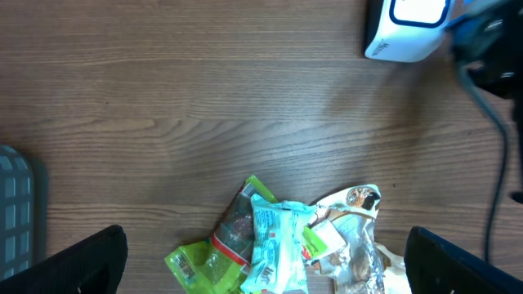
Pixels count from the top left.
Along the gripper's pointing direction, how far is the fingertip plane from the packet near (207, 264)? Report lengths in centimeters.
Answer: 16.5 cm.
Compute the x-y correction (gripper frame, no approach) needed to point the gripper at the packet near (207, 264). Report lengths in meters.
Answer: Left by 0.069 m, down by 0.207 m.
